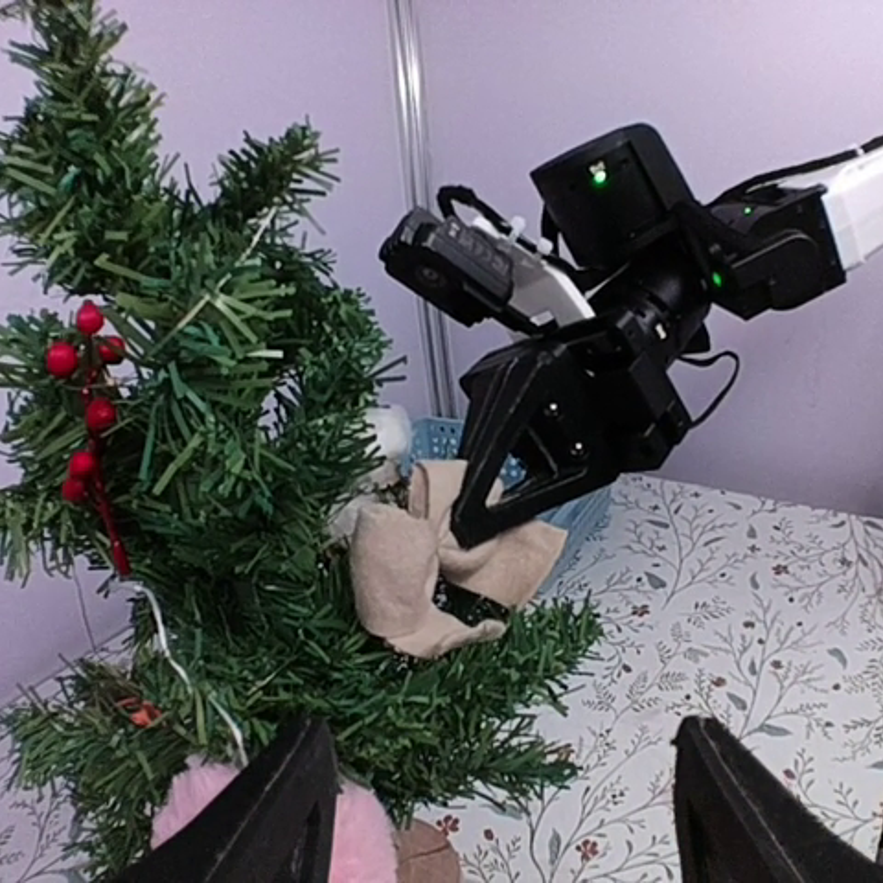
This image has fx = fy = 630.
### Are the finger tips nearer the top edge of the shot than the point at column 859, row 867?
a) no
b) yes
b

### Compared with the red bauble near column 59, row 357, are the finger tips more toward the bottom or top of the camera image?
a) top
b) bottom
b

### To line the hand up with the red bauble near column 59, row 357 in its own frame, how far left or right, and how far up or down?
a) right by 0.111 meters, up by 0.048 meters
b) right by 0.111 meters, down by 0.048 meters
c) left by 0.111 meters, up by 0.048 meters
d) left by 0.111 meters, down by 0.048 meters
c

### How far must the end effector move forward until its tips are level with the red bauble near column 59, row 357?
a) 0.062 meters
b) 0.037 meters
a

